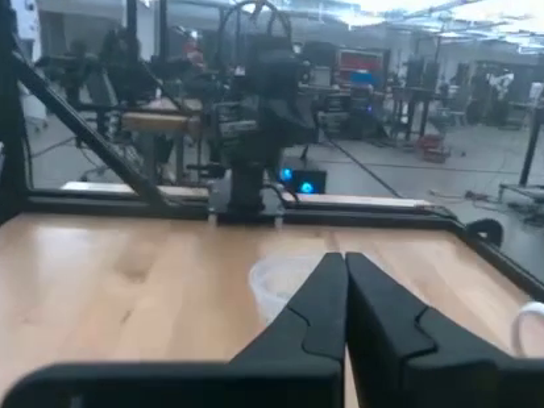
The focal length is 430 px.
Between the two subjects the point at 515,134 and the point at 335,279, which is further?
the point at 515,134

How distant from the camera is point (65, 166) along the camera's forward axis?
2.998 metres

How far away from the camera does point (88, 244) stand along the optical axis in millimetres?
598

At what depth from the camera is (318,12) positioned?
4.785 m

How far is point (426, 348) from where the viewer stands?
0.195 ft

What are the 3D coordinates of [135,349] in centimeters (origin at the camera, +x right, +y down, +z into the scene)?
(-12.0, 12.9, 38.9)

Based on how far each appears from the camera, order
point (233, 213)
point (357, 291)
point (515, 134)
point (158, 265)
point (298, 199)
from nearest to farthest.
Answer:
point (357, 291), point (158, 265), point (233, 213), point (298, 199), point (515, 134)

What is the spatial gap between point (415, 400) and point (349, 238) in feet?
2.070

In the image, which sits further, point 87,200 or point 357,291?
point 87,200

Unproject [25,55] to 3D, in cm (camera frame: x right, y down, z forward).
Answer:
(-35.5, -21.5, 64.8)

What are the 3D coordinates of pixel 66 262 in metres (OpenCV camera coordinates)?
(-0.249, 0.071, 0.543)

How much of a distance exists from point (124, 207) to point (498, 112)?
5199 mm

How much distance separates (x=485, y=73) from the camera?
15.972ft

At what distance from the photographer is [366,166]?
4607 mm

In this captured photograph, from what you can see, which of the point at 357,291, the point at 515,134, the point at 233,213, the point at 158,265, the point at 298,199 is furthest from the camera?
the point at 515,134

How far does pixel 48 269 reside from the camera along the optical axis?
20.67 inches

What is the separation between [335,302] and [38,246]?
1.966 feet

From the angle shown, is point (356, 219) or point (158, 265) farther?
point (356, 219)

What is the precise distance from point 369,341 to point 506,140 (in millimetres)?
5470

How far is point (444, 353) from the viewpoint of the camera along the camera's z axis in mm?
57

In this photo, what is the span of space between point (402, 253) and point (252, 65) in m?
0.351

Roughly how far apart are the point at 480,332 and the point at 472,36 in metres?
5.325

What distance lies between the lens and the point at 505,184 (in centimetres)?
412.4
